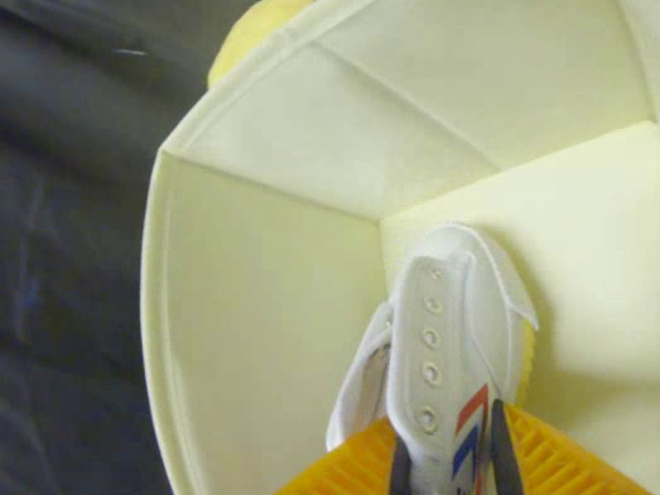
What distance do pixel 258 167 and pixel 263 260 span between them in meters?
0.052

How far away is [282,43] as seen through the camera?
127mm

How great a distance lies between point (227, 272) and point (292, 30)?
0.120 m

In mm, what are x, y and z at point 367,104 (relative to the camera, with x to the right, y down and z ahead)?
(12, -66, 158)

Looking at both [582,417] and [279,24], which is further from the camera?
[279,24]

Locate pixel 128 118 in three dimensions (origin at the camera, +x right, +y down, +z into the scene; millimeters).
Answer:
(-414, -278, 709)

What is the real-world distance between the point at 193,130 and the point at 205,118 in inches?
0.46

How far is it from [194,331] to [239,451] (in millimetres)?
62

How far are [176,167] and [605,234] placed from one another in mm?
210

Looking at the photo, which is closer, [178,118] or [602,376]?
[602,376]

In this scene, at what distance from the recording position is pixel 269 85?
14.7 cm

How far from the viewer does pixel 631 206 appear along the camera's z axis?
6.38 inches

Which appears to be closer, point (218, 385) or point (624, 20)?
point (624, 20)

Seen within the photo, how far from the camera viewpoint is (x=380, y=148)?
0.623 feet

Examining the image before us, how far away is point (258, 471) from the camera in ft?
0.522

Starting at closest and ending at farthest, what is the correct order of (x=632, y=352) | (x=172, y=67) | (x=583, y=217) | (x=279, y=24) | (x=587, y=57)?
(x=587, y=57)
(x=632, y=352)
(x=583, y=217)
(x=279, y=24)
(x=172, y=67)

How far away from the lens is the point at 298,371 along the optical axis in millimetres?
197

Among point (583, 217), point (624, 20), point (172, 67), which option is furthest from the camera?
point (172, 67)

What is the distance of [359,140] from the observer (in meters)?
0.184

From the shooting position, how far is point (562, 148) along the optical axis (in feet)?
0.620

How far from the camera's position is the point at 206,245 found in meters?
0.186

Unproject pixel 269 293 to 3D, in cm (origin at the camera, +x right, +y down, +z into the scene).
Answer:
(-3.0, 2.5, 20.2)

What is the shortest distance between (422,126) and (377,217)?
0.104 meters
